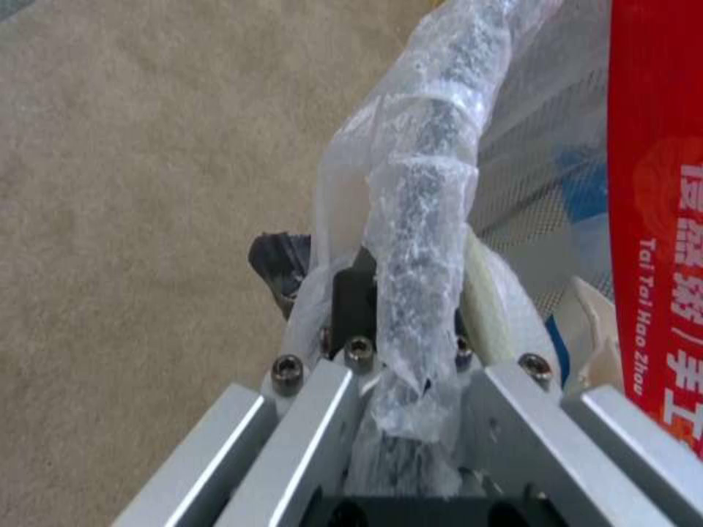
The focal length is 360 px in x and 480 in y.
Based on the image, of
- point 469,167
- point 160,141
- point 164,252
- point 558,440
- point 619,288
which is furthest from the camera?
point 160,141

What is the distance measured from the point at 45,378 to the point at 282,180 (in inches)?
13.16

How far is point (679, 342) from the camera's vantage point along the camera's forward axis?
141mm

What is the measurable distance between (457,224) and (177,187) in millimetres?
463

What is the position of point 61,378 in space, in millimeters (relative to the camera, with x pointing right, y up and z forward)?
(-285, -83, 348)

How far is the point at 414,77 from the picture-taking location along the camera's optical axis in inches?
4.68

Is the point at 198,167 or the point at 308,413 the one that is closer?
the point at 308,413

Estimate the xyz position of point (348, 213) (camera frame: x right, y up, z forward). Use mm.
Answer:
(-1, 16, 150)

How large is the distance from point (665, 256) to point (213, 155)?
51.6 cm

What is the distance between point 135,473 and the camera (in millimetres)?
339

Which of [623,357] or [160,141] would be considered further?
[160,141]

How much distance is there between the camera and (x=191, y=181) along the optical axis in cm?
49.1

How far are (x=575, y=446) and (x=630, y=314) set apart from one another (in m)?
0.114

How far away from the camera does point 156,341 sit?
39.3 centimetres

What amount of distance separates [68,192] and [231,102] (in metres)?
0.250

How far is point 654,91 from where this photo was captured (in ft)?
0.411

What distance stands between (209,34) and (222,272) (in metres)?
0.370

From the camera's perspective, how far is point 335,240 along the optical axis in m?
0.153

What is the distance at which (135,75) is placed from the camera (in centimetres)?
53.3

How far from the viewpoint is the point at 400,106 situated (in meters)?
0.118

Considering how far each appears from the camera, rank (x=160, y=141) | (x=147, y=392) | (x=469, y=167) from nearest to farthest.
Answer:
(x=469, y=167) → (x=147, y=392) → (x=160, y=141)

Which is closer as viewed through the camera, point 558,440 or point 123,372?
point 558,440

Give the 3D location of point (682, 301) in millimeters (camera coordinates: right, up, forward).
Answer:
(129, -10, 137)
